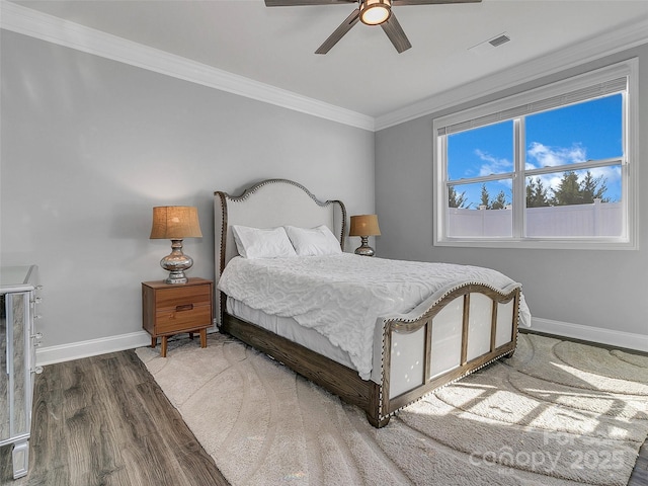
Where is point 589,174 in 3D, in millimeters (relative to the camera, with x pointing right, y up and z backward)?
(2577, 663, -3234)

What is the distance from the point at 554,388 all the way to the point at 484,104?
10.2 ft

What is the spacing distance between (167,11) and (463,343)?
3297 mm

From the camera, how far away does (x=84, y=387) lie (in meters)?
2.26

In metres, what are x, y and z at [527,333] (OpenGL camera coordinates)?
(2.07, -0.92, -3.40)

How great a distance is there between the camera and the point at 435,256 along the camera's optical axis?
14.5 feet

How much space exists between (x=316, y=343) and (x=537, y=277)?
269 cm

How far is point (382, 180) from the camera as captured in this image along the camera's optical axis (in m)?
5.09

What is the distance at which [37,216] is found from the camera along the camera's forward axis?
8.73 feet

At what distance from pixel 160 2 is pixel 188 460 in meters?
3.03

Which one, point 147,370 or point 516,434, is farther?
point 147,370

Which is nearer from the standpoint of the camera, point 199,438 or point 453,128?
point 199,438

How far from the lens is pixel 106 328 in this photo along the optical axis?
297 cm

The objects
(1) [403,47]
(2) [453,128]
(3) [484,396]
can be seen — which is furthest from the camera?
(2) [453,128]

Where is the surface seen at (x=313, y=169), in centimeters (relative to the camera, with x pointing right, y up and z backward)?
(-14, 99, -448)

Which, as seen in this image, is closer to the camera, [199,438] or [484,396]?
[199,438]

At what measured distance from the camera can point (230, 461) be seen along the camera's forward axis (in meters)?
1.50

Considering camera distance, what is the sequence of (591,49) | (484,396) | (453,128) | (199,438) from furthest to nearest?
1. (453,128)
2. (591,49)
3. (484,396)
4. (199,438)

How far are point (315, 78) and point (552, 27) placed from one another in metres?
2.24

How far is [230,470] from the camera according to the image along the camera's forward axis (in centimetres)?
145

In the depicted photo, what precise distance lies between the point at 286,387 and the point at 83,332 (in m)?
1.93

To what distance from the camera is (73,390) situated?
2213 mm

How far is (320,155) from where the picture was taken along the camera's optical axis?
179 inches
